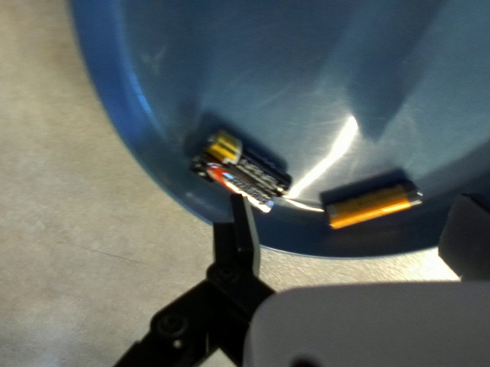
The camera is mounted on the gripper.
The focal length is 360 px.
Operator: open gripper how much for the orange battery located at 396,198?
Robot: 14 millimetres
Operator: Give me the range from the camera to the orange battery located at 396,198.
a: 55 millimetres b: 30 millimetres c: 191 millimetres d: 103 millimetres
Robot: c
